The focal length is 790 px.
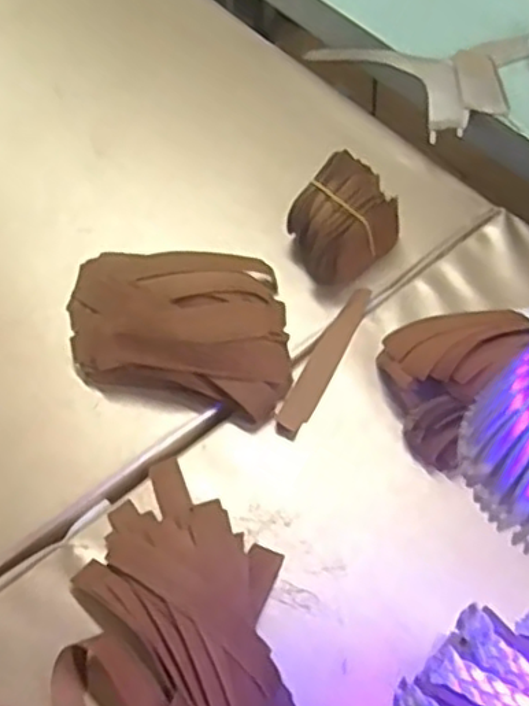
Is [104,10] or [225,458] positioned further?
[104,10]

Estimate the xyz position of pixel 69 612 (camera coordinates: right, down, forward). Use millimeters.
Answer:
(-104, 138, 416)

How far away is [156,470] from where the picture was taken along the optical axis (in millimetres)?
468

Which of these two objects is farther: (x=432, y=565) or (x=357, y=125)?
(x=357, y=125)

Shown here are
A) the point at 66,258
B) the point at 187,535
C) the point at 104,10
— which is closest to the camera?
the point at 187,535

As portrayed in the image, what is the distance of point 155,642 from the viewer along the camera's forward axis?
386 millimetres

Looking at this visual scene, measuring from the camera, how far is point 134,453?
1.582ft

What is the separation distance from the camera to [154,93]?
0.646m

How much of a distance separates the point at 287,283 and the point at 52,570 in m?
0.245

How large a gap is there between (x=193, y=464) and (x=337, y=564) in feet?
0.336

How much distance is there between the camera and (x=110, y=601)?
0.408 meters

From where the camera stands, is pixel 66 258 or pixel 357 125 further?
pixel 357 125

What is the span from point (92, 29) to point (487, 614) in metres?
0.590

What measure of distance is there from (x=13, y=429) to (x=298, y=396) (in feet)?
0.582

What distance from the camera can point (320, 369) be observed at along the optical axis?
50.3 centimetres

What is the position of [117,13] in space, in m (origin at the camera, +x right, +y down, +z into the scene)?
(-0.129, -0.299, 0.700)

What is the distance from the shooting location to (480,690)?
0.952 feet

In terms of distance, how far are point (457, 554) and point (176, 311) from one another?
22.0 centimetres

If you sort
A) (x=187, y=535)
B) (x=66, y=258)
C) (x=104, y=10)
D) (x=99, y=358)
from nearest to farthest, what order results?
(x=187, y=535) → (x=99, y=358) → (x=66, y=258) → (x=104, y=10)

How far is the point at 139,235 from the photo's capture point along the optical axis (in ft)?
1.886

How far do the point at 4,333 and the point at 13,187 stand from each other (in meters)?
0.130

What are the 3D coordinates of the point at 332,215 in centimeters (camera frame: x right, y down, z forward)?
(4.5, -9.1, 52.4)

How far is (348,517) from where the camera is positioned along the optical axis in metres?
0.450
